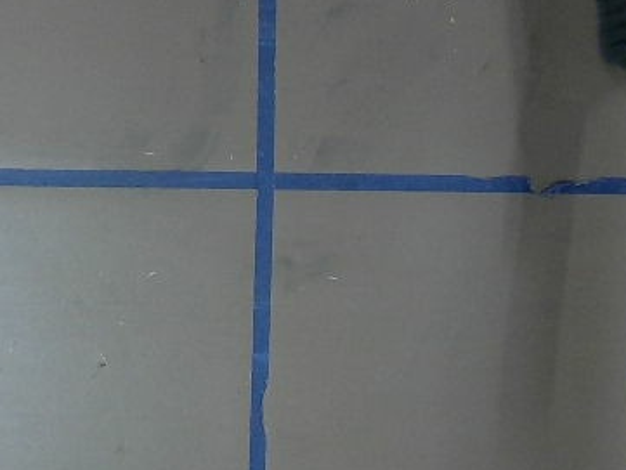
So how far away from us is point <514, 278> in this picture in cm? Return JSON.
Answer:
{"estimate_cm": 48.7}
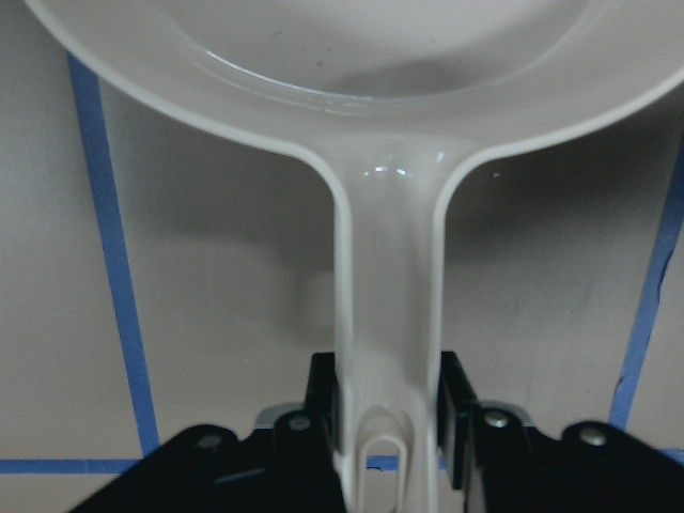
So how far away from us is point <143, 382> in this picture in cm? Return JSON.
Answer:
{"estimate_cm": 23.8}
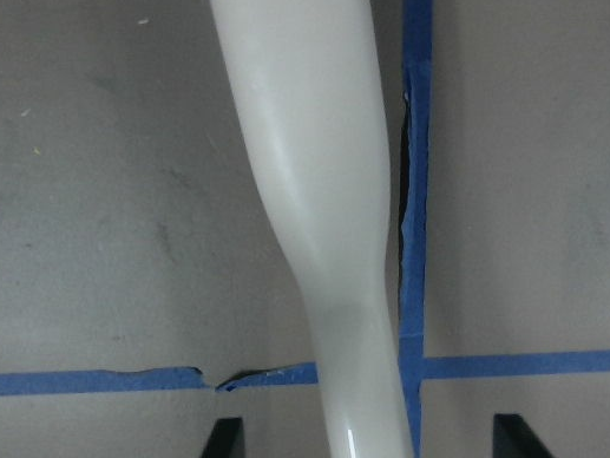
So how far away from us is point <498, 324> in this picture in cm? Return JSON.
Answer:
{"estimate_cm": 21.5}
